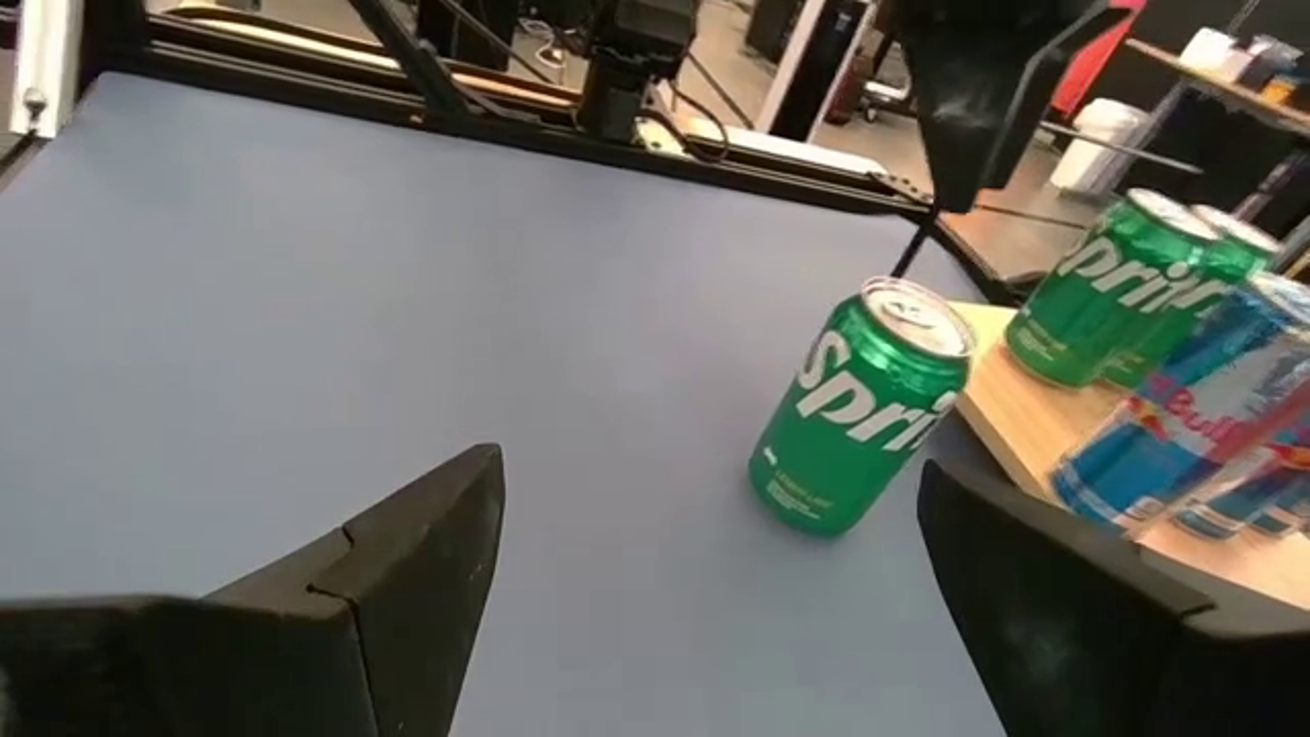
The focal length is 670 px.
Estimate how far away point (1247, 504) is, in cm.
35.0
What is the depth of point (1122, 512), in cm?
32.5
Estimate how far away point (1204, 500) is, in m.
0.353
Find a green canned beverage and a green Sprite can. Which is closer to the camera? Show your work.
Green canned beverage: at (1235, 256), depth ~ 38.1 cm
Green Sprite can: at (885, 371), depth ~ 26.3 cm
Comparison: 26.3 < 38.1
Answer: green Sprite can
